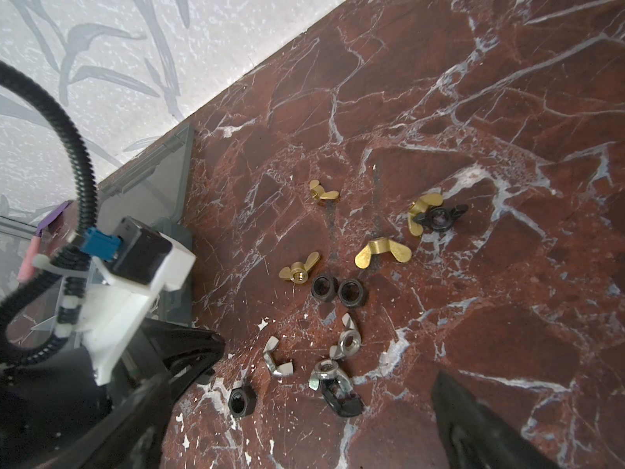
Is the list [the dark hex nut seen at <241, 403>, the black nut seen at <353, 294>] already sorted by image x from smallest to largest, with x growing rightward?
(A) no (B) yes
B
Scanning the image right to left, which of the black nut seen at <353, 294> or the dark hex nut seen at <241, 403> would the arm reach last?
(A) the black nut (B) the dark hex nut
B
